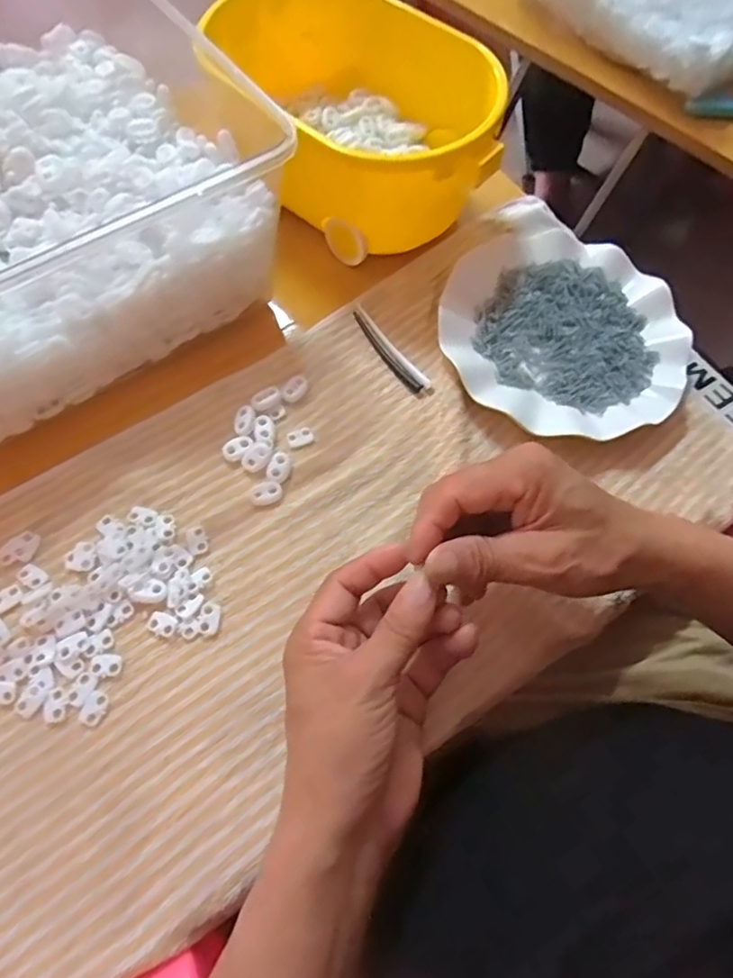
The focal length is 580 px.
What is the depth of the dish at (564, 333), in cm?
44.1
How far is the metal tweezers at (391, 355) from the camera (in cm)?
43.9
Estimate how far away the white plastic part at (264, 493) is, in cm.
38.8
